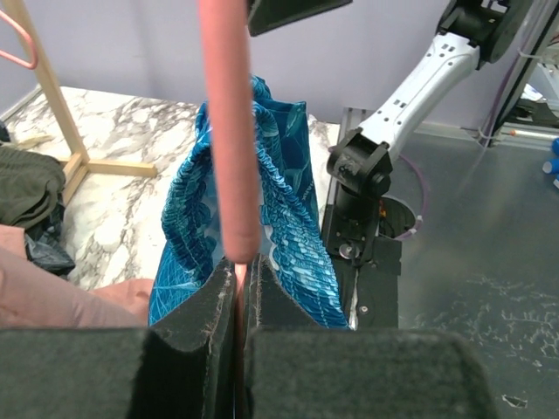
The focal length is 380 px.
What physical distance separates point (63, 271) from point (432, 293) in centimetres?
52.0

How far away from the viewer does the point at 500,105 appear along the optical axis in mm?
736

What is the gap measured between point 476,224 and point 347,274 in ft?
0.824

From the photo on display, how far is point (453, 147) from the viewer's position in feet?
2.560

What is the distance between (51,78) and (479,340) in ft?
2.354

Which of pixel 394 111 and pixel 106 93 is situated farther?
pixel 106 93

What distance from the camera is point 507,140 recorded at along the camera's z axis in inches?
31.45

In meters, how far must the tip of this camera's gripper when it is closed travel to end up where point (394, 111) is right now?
0.452

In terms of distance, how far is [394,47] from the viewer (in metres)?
0.743

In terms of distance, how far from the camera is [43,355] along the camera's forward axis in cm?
3.1

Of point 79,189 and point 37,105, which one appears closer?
point 79,189

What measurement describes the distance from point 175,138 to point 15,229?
40.7 cm

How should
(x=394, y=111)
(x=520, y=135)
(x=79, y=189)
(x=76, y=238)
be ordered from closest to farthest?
(x=394, y=111), (x=76, y=238), (x=79, y=189), (x=520, y=135)

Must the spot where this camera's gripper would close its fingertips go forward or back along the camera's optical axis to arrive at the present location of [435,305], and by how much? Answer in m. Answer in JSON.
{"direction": "forward", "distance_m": 0.383}

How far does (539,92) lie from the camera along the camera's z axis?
0.925 m

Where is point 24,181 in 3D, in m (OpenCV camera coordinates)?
(-0.361, -0.040, 0.518)

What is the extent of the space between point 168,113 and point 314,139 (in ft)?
1.089

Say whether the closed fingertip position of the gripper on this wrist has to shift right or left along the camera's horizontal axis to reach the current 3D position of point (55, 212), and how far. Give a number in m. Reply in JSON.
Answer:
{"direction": "left", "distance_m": 0.316}

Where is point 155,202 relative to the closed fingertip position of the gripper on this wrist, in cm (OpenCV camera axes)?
(-20.2, -3.2, 49.9)

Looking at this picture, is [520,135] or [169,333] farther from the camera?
[520,135]

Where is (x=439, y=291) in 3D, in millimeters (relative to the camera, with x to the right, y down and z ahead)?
(230, 117, 548)

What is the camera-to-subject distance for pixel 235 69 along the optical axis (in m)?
0.089

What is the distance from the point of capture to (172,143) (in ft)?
2.499

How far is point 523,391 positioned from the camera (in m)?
0.457

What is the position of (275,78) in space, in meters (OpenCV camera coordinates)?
(-0.010, -0.290, 0.840)

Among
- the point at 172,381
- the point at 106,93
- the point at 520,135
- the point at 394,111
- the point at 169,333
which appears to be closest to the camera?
the point at 172,381

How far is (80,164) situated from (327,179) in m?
0.452
